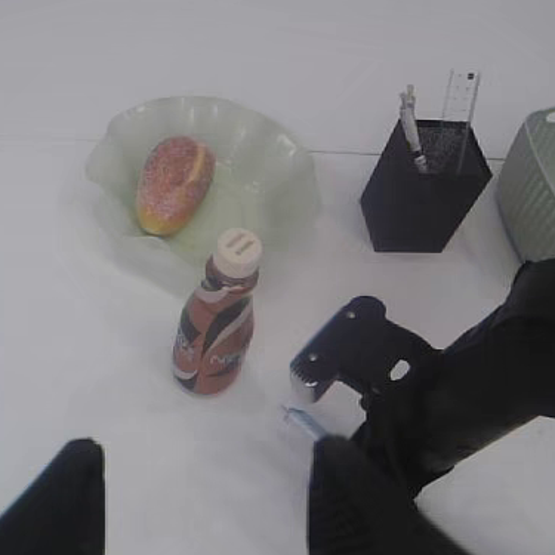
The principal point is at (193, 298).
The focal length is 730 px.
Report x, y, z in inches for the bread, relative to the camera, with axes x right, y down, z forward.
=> (-0.7, -4.2, 26.0)
